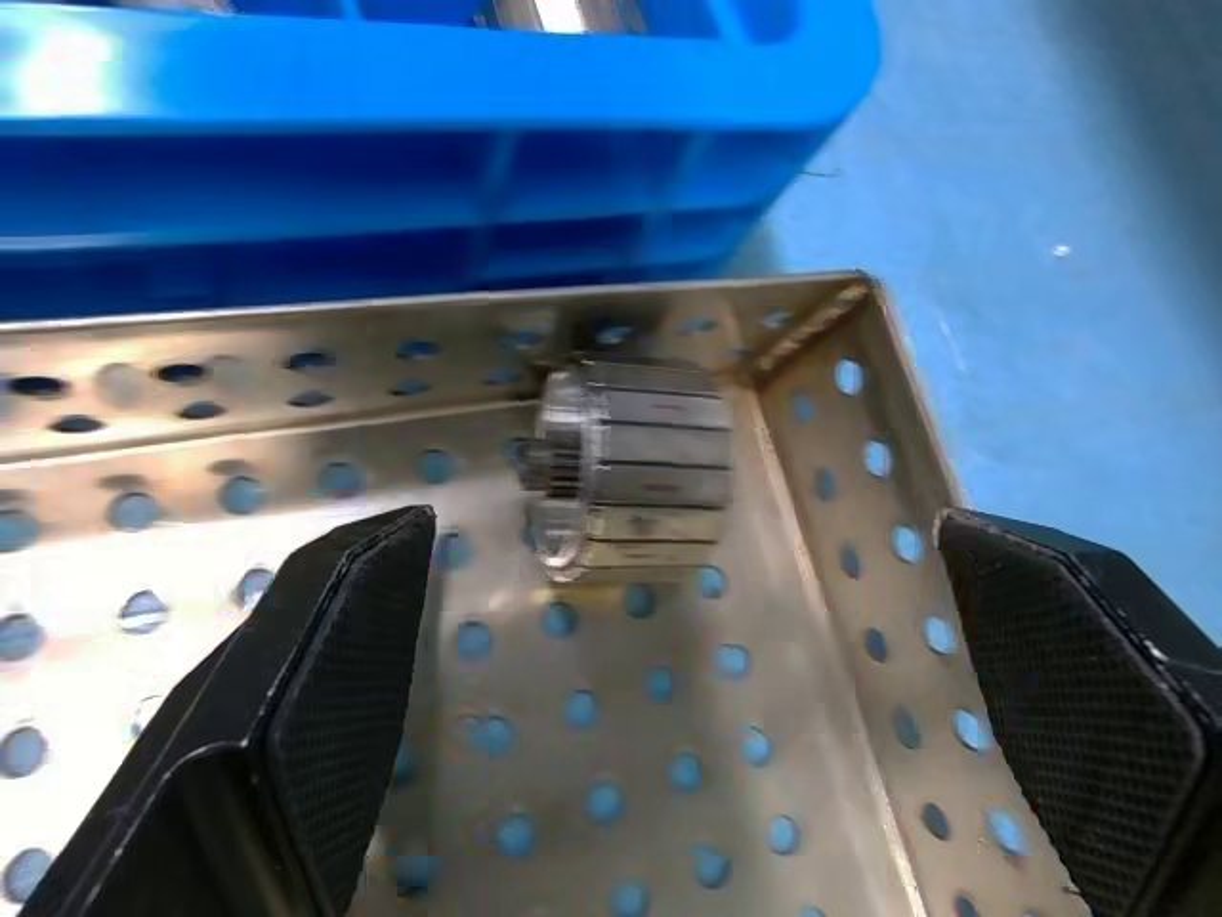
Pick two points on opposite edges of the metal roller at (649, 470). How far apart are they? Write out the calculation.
Actual size ≈ 3.1 cm
Endpoints: (524, 470), (730, 470)
Size in the image = 730 − 524 = 206 px
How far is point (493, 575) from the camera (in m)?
0.120
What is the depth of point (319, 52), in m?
0.073
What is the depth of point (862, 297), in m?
0.119
